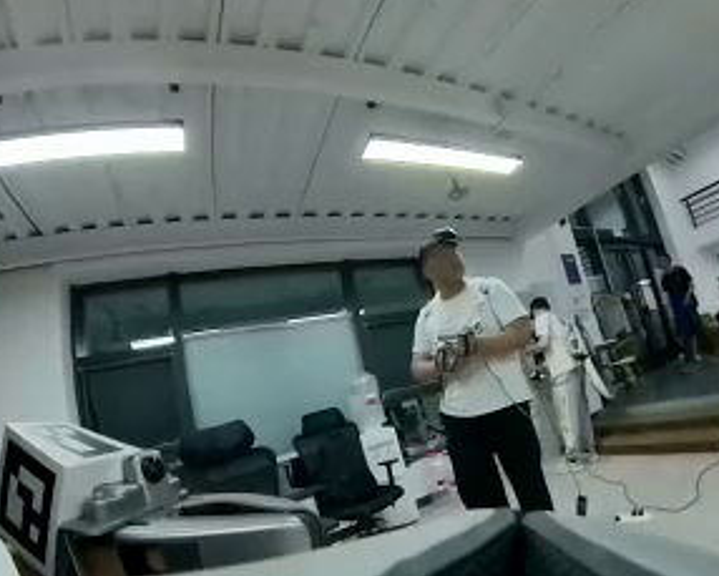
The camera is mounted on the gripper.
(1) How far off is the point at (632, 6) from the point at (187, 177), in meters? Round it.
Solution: 3.25 meters
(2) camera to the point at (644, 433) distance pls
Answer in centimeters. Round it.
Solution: 262 centimeters
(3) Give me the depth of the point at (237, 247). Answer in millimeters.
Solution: 3649 millimeters
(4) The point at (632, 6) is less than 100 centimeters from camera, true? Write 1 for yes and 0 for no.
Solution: 0
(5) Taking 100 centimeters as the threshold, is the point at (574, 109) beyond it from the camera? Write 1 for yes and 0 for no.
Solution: 1
